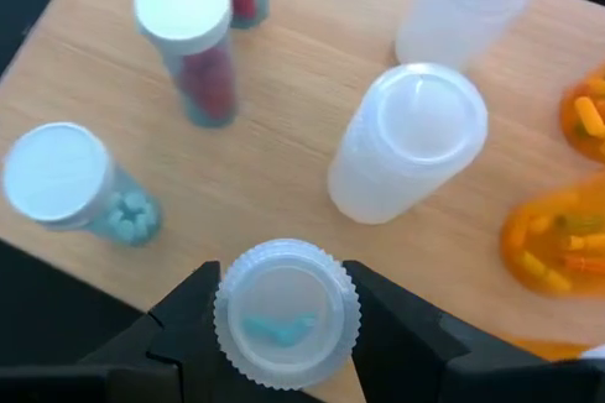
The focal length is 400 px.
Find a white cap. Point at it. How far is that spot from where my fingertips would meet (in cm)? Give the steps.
Where the fingertips would meet: pixel (292, 285), depth ≈ 10.9 cm
White cap: pixel (286, 304), depth ≈ 8.4 cm
Ahead = object depth − fingertip depth = 8.4 − 10.9 = -2.5 cm
Right of the fingertips ≈ -0.4 cm
Down from the fingertips ≈ 0.0 cm
Straight-line distance = √(ahead² + right² + down²) = √((-2.5)² + (-0.4)² + 0.0²) = 2.5 cm
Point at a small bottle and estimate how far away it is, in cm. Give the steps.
Pixel: (66, 186)
Edge pixels: (46, 227), (113, 160)
Size in the image = √((113 − 46)² + (227 − 160)²) = 95 px
Actual size ≈ 2.3 cm
Distance = focal length × actual size / size in the image = 400 × 2.3 / 95 = 9.7 cm
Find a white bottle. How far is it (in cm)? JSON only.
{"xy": [454, 25], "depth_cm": 13.4}
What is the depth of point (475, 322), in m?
0.147
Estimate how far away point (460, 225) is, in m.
0.154
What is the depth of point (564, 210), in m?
0.130
